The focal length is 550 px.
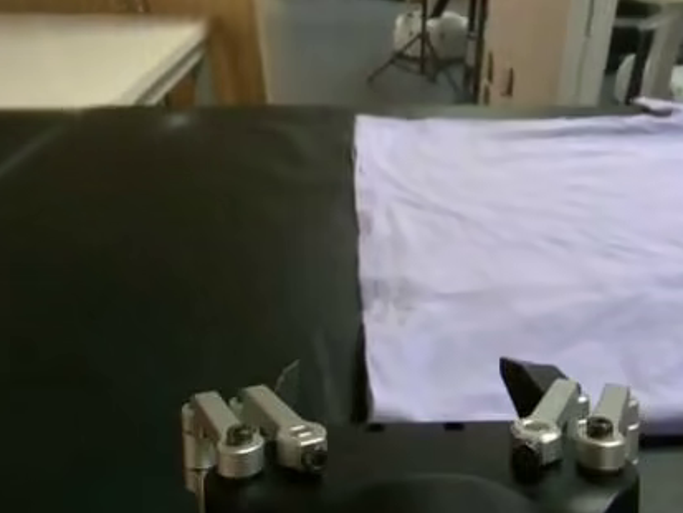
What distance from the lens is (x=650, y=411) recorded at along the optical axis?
0.708 ft

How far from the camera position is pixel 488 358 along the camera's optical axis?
24.7cm

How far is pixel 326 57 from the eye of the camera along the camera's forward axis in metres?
2.786

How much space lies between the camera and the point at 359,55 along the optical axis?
2.806 m

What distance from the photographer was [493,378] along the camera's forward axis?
23.9 centimetres

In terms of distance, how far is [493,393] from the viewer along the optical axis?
232mm

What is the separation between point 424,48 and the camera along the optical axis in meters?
2.721

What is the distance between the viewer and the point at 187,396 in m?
0.238

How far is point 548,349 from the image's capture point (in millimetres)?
248

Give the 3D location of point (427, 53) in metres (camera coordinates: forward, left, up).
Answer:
(2.733, -0.443, 1.036)

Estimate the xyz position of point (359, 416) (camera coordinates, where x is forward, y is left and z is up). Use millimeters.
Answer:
(228, -8, -66)

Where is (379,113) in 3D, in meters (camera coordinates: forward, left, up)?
(0.446, -0.032, 0.118)
